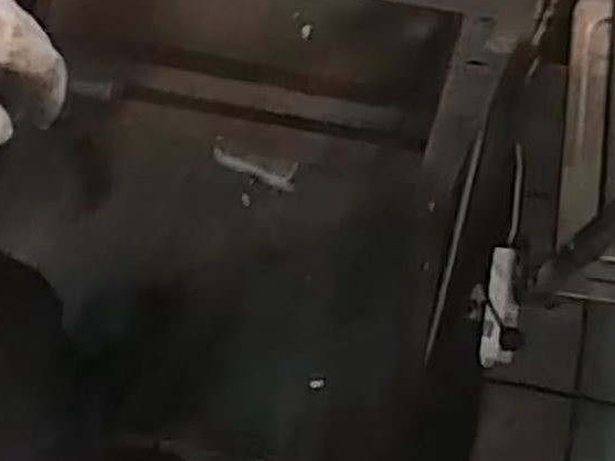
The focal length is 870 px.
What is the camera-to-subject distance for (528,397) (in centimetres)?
137.7

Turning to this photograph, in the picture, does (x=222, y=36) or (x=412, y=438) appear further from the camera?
(x=222, y=36)

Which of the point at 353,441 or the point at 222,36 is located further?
the point at 222,36

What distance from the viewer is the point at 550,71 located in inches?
53.07

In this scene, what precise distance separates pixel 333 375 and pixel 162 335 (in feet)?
0.896

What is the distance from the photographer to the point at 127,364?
1363 millimetres

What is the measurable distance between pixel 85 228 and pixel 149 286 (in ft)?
0.440

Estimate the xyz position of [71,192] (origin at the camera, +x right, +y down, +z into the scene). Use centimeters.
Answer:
(-36.6, -6.1, 137.5)

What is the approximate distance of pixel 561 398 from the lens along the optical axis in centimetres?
136.6

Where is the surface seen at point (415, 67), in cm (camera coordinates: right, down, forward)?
(17.6, -26.4, 138.6)

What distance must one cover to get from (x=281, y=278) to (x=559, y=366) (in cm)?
44.8

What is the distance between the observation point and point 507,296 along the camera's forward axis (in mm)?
1312

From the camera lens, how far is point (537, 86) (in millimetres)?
1350

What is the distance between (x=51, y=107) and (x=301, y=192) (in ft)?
2.699

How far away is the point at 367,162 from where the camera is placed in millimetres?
1333

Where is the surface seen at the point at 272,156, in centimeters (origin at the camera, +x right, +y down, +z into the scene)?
(-5.4, -11.7, 135.6)

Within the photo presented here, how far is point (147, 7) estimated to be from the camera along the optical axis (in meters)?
1.457

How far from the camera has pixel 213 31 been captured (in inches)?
57.10

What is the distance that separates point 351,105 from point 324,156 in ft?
0.295

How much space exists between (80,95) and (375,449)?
27.47 inches
